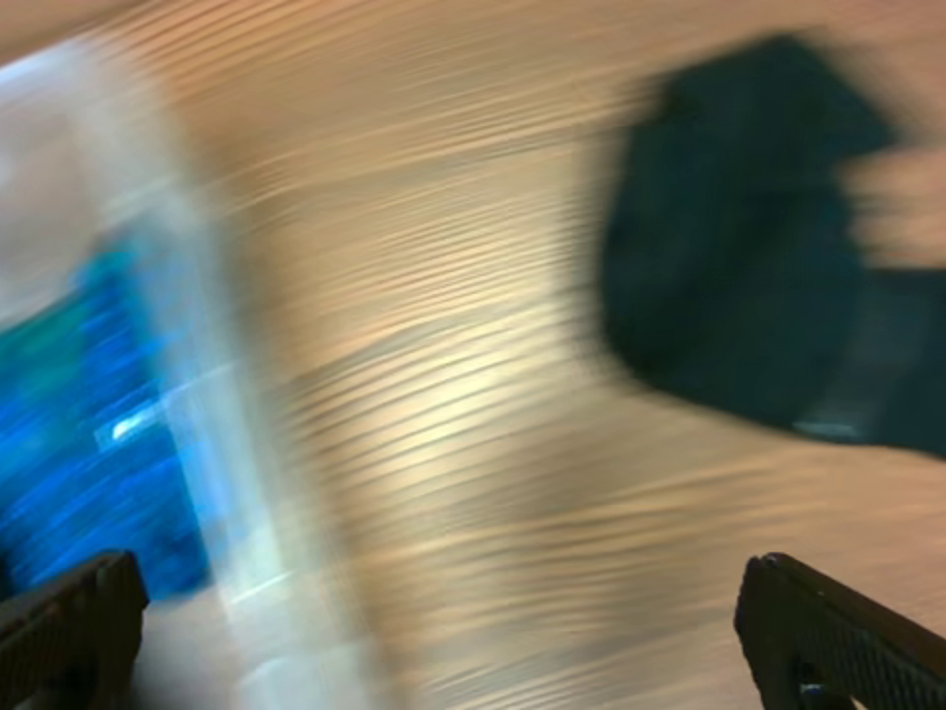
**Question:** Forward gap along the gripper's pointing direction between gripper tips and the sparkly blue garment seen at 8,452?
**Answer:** about 21.0 cm

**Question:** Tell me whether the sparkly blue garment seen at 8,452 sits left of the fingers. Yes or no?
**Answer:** yes

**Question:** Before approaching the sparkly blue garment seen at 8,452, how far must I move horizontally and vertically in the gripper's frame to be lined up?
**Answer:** left 23.0 cm; down 11.7 cm

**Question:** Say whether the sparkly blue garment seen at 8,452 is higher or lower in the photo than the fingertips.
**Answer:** higher

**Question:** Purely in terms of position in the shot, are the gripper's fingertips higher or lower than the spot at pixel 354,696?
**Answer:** higher

